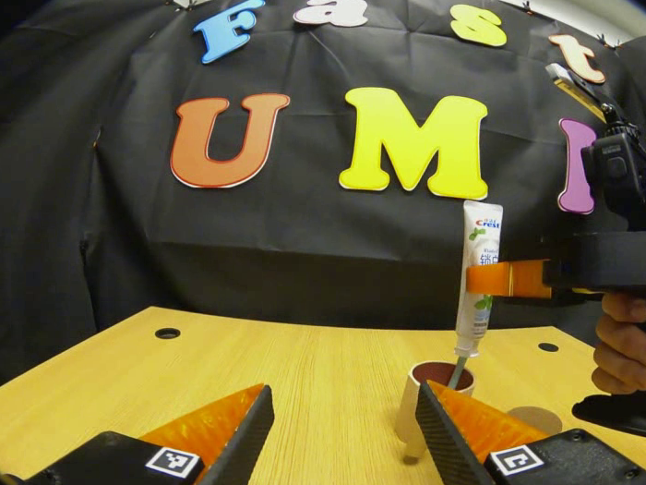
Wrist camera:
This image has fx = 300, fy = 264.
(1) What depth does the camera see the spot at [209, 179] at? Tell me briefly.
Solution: Roughly 62.6 cm from the viewpoint.
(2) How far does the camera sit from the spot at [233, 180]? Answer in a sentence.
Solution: It's about 62.7 cm away.
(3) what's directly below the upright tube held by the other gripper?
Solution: a round cup
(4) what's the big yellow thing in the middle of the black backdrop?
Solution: a letter M
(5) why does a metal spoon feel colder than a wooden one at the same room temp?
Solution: Metal conducts heat away from your hand faster than wood does.
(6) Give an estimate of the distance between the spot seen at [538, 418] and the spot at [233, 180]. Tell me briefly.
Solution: Best guess: 73.7 cm.
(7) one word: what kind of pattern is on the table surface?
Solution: woodgrain
